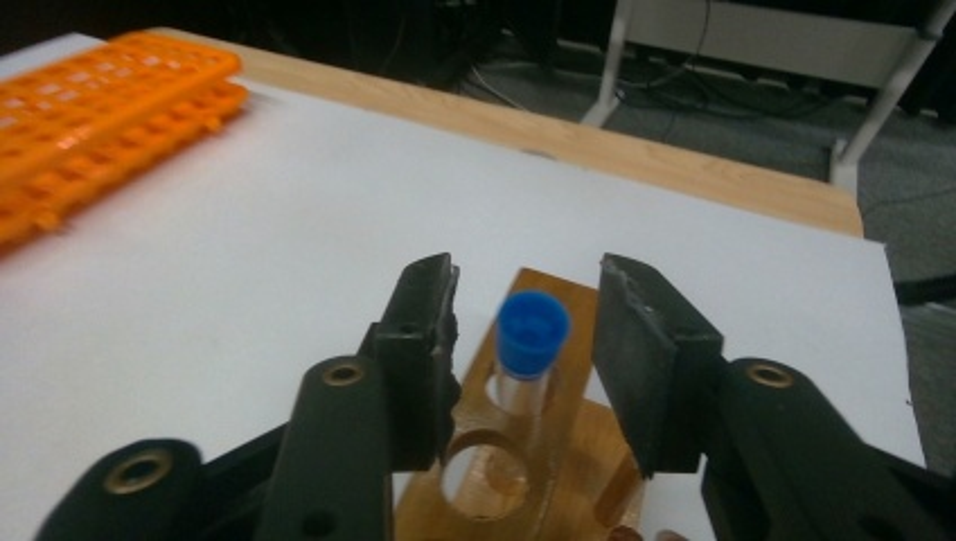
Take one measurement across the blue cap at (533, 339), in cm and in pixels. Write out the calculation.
Actual size ≈ 2.0 cm
Endpoints: (533, 291), (533, 377)
Size in the image = 377 - 291 = 86 px
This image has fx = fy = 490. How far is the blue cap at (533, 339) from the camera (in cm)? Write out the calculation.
Depth = focal length · actual size / size in the image = 490 · 2.0 / 86 = 11.4 cm
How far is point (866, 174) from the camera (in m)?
1.445
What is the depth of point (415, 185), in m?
0.354
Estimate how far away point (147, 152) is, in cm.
35.1
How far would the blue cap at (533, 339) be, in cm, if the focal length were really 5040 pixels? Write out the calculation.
Depth = focal length · actual size / size in the image = 5040 · 2.0 / 86 = 117.2 cm
